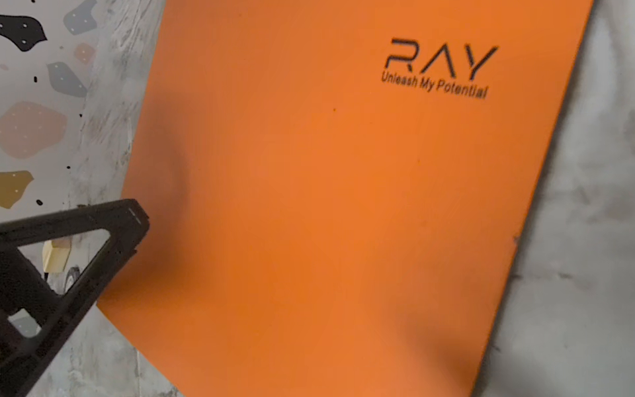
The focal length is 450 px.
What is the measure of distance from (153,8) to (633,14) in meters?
0.343

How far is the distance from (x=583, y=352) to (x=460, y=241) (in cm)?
3.8

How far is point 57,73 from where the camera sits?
541mm

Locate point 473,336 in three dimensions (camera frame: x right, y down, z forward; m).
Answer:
(0.039, 0.033, 0.106)

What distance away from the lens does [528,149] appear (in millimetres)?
100

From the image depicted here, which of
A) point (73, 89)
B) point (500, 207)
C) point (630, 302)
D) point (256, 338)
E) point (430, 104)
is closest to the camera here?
point (630, 302)

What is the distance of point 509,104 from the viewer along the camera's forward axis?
0.105 meters

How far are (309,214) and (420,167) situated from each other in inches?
1.97

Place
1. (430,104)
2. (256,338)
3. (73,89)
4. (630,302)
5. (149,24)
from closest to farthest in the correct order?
1. (630,302)
2. (430,104)
3. (256,338)
4. (149,24)
5. (73,89)

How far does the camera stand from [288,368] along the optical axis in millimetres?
161

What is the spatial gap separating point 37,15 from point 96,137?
0.170 meters

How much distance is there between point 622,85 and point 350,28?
0.305 ft

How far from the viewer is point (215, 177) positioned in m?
0.213

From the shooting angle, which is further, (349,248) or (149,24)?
(149,24)

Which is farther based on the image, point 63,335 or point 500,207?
point 63,335

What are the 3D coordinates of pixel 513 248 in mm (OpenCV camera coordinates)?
(48, 11, 100)

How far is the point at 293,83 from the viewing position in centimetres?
17.6

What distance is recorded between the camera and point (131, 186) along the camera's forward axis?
0.937ft

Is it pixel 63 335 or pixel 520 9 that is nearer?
pixel 520 9

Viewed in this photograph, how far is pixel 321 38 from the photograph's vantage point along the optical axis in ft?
0.544

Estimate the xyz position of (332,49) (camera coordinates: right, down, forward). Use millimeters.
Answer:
(7, -49, 161)

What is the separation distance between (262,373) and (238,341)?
20mm

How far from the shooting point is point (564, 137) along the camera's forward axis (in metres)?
0.094
